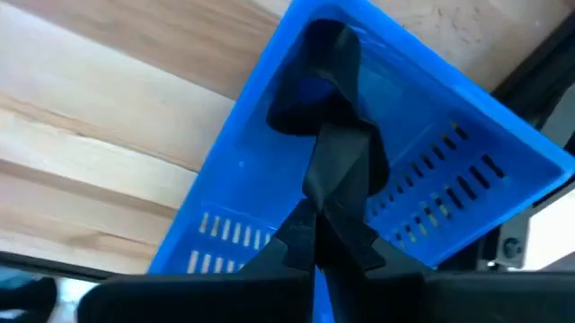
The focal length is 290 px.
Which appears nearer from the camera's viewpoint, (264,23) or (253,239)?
(264,23)

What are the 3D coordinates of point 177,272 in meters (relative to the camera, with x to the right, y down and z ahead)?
(-0.059, 0.057, 0.149)

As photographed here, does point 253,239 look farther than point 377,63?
Yes

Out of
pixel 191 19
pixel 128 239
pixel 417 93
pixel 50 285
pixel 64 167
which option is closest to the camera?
pixel 191 19

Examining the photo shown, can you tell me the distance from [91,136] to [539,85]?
213 millimetres

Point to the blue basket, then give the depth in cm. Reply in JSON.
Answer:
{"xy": [430, 179], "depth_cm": 14.7}

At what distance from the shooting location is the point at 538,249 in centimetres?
24.5

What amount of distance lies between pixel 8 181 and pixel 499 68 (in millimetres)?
266

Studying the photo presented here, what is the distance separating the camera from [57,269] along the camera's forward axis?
22.0cm

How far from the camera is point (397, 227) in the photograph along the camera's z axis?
0.516 feet

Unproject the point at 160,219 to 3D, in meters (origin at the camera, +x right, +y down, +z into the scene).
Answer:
(-0.087, 0.038, 0.192)

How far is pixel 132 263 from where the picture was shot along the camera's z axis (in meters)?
0.223

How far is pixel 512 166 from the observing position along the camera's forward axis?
0.114m

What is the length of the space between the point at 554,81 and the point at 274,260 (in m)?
0.140

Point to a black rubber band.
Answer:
(325, 81)

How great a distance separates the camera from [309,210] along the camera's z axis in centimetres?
9.3

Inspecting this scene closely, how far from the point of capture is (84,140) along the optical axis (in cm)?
15.0

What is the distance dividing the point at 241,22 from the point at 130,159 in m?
0.097

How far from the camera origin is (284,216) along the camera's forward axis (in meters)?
0.190
